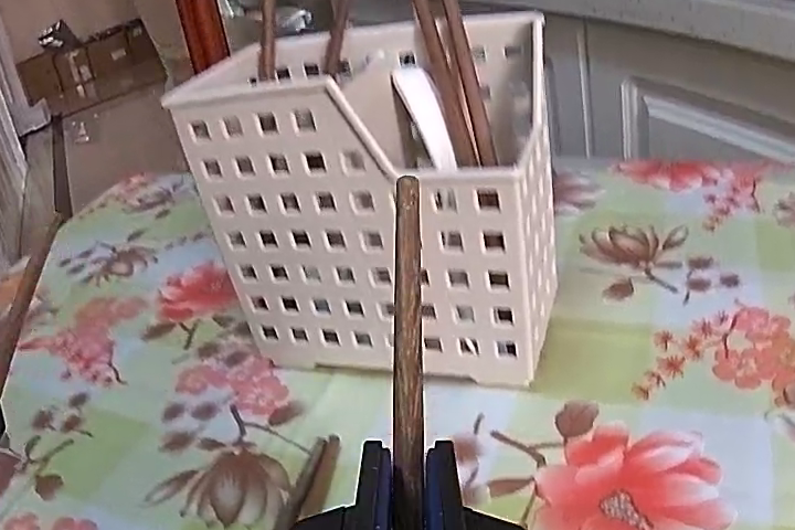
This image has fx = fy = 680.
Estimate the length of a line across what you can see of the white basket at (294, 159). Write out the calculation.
Actual size ~ 16.3 cm
Opposite edges: (350, 30), (371, 368)
Size in the image = sqrt((371 - 350)**2 + (368 - 30)**2) = 339 px
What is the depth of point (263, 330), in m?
0.335
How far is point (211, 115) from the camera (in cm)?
26.7
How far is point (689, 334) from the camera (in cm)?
31.4
